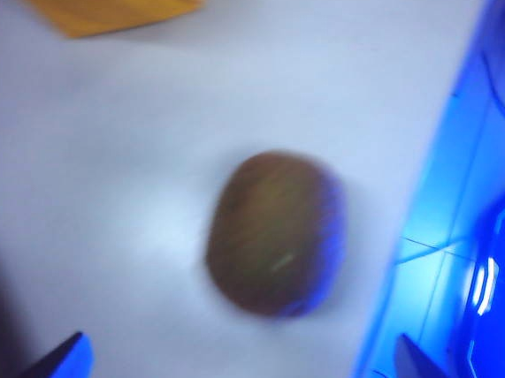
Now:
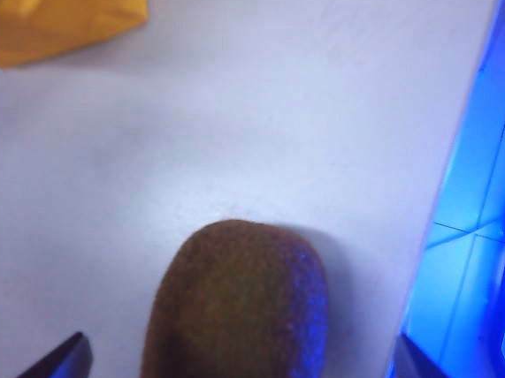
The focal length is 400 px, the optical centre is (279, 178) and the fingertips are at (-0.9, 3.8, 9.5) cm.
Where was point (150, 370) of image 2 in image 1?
[210, 253]
